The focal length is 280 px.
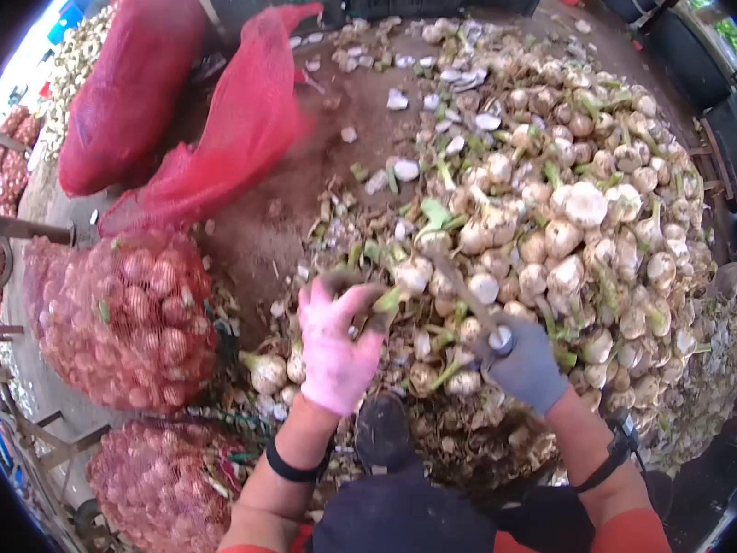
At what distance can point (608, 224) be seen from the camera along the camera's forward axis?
0.265m

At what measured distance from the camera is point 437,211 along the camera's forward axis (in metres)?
0.423

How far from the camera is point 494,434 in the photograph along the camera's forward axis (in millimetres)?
410

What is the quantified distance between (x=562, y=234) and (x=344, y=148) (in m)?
0.397

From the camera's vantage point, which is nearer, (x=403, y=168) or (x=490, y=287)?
(x=490, y=287)

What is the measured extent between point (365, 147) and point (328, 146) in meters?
0.071

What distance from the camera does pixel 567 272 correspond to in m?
0.295

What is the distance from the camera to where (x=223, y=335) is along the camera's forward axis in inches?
18.43

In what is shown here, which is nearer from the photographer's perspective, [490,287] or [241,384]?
[490,287]

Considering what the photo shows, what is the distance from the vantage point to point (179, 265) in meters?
0.373

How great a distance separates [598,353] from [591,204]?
22.4 centimetres

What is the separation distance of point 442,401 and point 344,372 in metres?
0.301

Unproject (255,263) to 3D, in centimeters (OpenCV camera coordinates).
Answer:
(-21.0, -2.4, 49.4)

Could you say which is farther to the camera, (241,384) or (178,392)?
(241,384)

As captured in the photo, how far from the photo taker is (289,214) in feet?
1.629

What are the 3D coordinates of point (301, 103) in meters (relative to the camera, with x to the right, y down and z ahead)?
(-0.145, -0.360, 0.501)

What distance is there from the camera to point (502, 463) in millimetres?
406

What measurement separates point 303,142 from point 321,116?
0.066m

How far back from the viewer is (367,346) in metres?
0.249

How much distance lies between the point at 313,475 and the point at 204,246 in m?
0.473

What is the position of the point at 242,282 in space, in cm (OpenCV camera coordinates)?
(-23.7, 1.2, 49.5)
